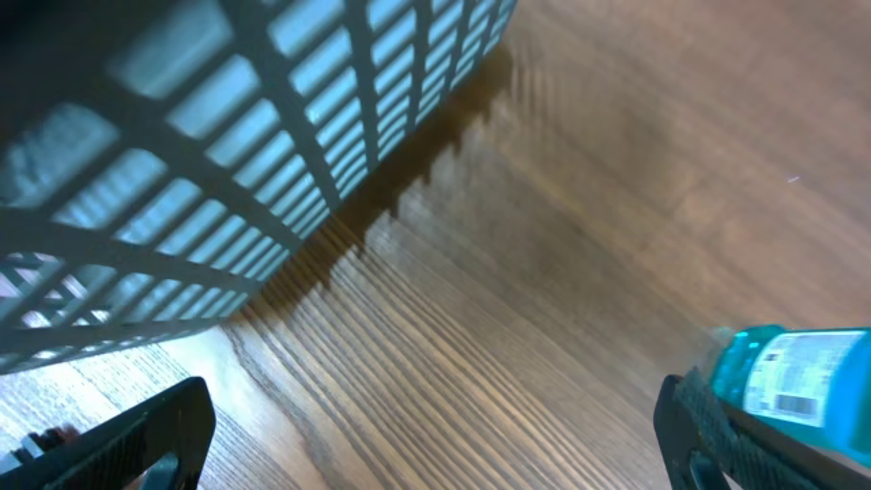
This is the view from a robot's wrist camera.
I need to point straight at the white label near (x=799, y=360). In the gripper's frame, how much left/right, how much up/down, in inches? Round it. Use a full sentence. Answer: To center the white label near (x=799, y=360) on the tool axis, the gripper moves 8 inches to the right and 4 inches down.
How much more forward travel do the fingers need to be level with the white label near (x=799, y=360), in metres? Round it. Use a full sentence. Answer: Only counting the approach direction, the white label near (x=799, y=360) is forward of the fingertip plane by 0.13 metres.
